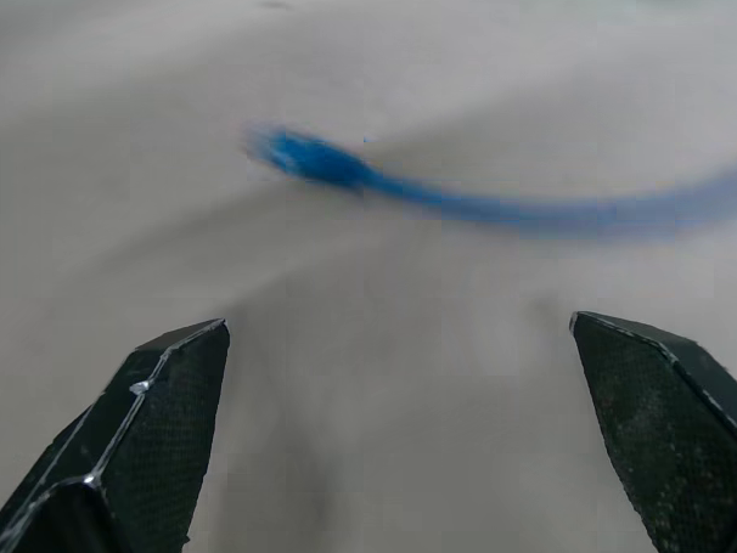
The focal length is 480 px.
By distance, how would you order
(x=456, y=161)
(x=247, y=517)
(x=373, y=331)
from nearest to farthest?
(x=247, y=517), (x=373, y=331), (x=456, y=161)

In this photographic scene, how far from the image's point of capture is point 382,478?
0.320ft

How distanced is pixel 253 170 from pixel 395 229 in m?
0.048

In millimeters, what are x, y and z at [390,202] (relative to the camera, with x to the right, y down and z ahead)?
(7, -21, 139)

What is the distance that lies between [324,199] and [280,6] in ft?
0.373

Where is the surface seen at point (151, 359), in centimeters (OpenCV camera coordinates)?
(-3.3, 1.3, 7.2)

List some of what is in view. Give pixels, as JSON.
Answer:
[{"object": "cable", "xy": [461, 198]}]

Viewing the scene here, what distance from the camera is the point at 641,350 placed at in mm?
77

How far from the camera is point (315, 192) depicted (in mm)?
141

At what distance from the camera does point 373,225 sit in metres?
0.135

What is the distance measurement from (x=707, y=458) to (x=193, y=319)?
4.08 inches

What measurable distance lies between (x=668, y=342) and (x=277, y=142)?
0.395ft

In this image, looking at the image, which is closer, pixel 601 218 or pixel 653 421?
pixel 653 421

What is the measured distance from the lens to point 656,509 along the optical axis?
0.073 metres

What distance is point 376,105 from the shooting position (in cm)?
16.3

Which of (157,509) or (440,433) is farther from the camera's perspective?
(440,433)

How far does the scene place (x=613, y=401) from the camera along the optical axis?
0.279ft

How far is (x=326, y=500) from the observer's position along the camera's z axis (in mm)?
95
